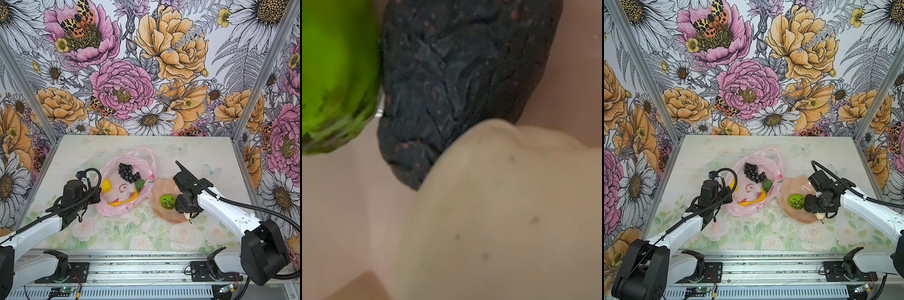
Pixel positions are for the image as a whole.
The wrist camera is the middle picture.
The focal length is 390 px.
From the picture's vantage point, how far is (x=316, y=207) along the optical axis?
167 mm

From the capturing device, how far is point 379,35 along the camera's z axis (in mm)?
116

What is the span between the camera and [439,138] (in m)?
0.105

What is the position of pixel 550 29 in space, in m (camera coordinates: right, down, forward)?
(0.028, -0.032, 0.105)

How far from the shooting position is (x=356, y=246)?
6.67 inches

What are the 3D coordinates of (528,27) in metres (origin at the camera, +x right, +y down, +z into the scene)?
(0.021, -0.031, 0.100)

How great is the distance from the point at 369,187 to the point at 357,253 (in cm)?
2.4

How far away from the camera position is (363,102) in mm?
120

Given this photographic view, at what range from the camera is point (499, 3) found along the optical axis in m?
0.098

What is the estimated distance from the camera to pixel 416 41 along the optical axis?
0.338ft

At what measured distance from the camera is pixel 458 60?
10.0 centimetres

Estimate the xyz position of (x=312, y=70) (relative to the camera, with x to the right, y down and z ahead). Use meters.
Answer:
(-0.033, -0.019, 0.104)

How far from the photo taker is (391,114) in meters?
0.111
